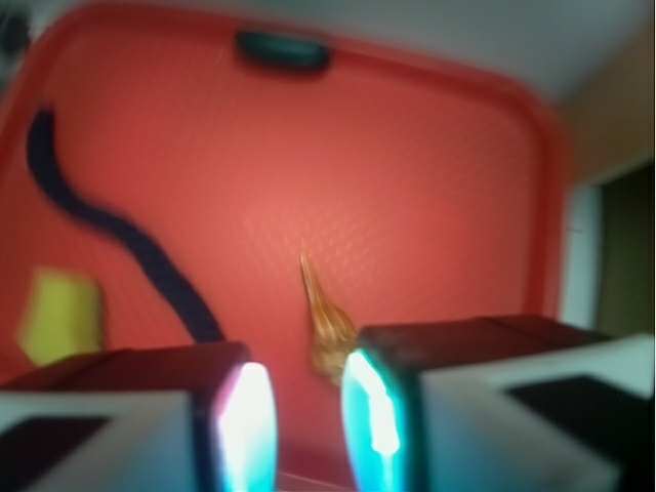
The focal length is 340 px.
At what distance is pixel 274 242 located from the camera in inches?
8.38

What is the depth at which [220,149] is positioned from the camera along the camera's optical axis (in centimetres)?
21.9

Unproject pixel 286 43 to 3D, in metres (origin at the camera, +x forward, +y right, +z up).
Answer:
(0.226, -0.017, 0.142)

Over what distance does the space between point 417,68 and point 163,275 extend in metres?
0.222

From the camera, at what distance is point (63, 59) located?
0.222 metres

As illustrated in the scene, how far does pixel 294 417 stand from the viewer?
19.8 centimetres

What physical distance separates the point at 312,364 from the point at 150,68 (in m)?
0.226

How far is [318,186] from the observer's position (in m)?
0.220

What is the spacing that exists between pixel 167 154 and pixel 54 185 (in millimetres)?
76

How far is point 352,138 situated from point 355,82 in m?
0.042

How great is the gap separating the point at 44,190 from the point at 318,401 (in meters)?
0.219

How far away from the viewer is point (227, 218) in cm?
21.4

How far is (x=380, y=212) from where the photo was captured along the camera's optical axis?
0.219 metres

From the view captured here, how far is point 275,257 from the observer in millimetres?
211

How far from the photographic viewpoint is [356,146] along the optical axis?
0.225 metres

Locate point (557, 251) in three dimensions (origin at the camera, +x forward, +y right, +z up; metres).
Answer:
(0.211, 0.159, 0.000)

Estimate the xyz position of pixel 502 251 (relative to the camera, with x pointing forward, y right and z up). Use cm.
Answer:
(21.9, 12.6, 0.0)

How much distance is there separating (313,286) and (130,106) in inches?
6.75
